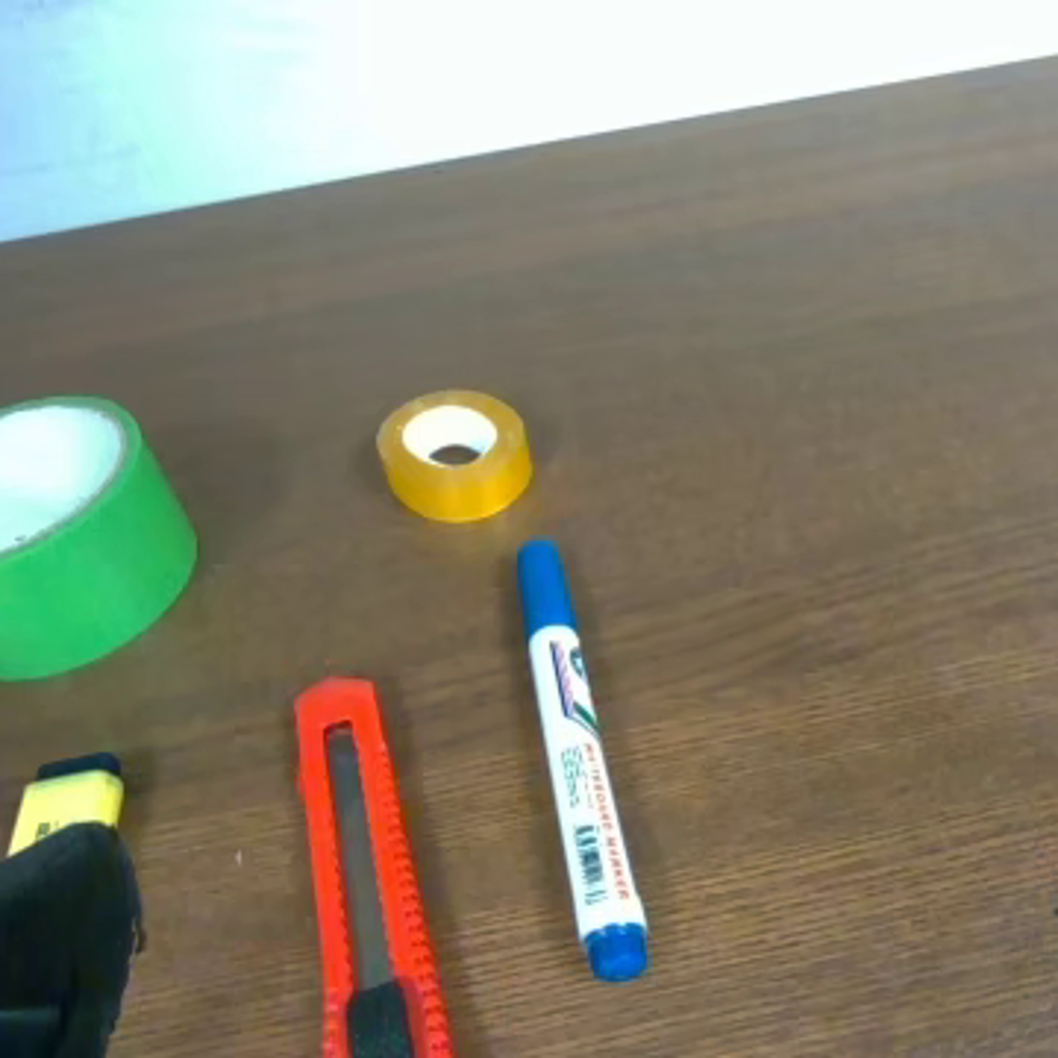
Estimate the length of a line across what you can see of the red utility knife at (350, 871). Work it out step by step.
True size ≈ 2.6 cm
Edges: (312, 875), (412, 866)
Size in the image = sqrt((412 - 312)^2 + (875 - 866)^2) = 100 px
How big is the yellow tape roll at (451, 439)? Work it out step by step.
True size ≈ 5.3 cm
Edges: (385, 474), (528, 438)
Size in the image = sqrt((528 - 385)^2 + (474 - 438)^2) = 147 px
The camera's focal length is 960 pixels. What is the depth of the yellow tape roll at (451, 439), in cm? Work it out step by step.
Distance from the camera = focal length * true size / size in the image = 960 * 5.3 / 147 = 34.6 cm
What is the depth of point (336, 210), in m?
0.540
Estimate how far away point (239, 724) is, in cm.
28.7
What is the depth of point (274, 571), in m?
0.333
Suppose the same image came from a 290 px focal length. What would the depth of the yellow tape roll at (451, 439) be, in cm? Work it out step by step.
Distance from the camera = focal length * true size / size in the image = 290 * 5.3 / 147 = 10.5 cm
